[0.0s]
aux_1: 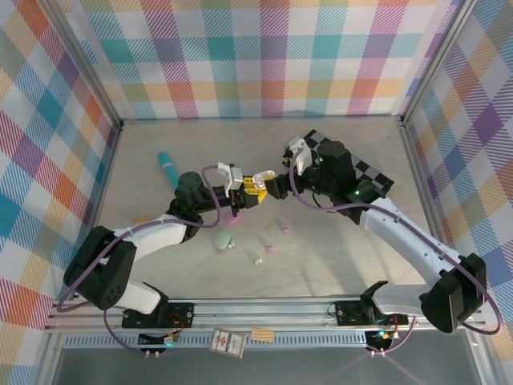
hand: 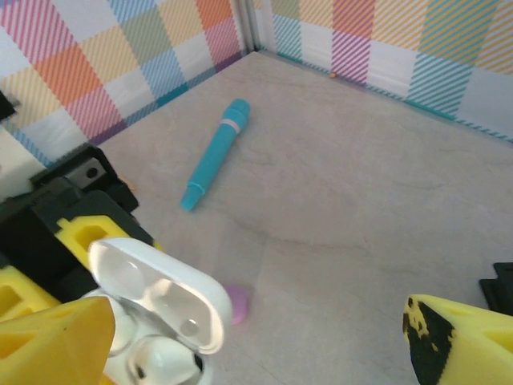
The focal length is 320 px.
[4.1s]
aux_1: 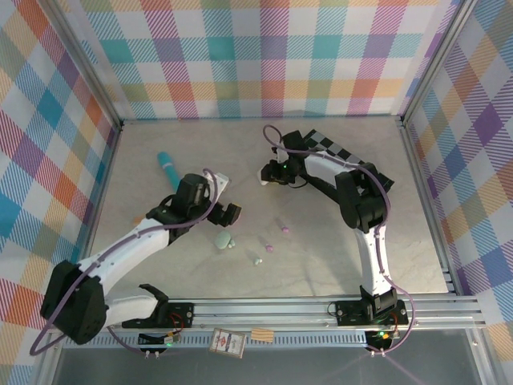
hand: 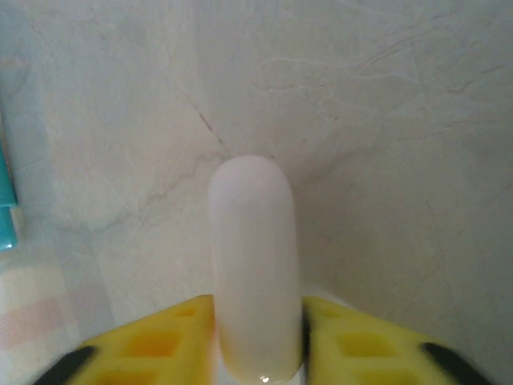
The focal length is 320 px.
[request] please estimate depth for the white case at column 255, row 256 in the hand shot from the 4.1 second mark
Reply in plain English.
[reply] Relative to the camera, the white case at column 255, row 256 in the hand shot from the 4.1 second mark sits at a depth of 7.9 centimetres.
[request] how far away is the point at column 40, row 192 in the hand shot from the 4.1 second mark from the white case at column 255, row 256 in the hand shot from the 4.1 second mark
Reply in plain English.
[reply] Straight-line distance, the white case at column 255, row 256 in the hand shot from the 4.1 second mark to the point at column 40, row 192 in the hand shot from the 4.1 second mark: 23.6 centimetres.
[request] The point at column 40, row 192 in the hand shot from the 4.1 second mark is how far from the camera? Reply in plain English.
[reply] The point at column 40, row 192 in the hand shot from the 4.1 second mark lies at roughly 24.5 centimetres from the camera.
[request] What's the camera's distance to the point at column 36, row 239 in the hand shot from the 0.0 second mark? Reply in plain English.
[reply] Seen from the camera, the point at column 36, row 239 in the hand shot from the 0.0 second mark lies at a depth of 14.1 centimetres.
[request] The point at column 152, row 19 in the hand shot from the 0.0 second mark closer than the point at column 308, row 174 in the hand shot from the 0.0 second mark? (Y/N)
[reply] N
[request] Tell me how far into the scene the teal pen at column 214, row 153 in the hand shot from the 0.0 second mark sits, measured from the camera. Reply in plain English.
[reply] The teal pen at column 214, row 153 in the hand shot from the 0.0 second mark lies at roughly 51.3 centimetres from the camera.
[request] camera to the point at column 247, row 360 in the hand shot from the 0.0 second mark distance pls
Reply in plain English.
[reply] Seen from the camera, the point at column 247, row 360 in the hand shot from the 0.0 second mark lies at a depth of 33.4 centimetres.
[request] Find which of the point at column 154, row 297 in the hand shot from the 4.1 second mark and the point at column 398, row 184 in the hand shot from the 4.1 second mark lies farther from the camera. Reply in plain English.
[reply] Comparing how far the point at column 154, row 297 in the hand shot from the 4.1 second mark and the point at column 398, row 184 in the hand shot from the 4.1 second mark are from the camera, the farther is the point at column 154, row 297 in the hand shot from the 4.1 second mark.
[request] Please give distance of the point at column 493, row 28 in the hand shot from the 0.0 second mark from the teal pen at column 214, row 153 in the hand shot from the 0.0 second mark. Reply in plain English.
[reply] The straight-line distance between the point at column 493, row 28 in the hand shot from the 0.0 second mark and the teal pen at column 214, row 153 in the hand shot from the 0.0 second mark is 41.9 centimetres.
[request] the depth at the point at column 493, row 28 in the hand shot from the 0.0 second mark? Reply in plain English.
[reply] In camera coordinates, the point at column 493, row 28 in the hand shot from the 0.0 second mark has a depth of 41.1 centimetres.
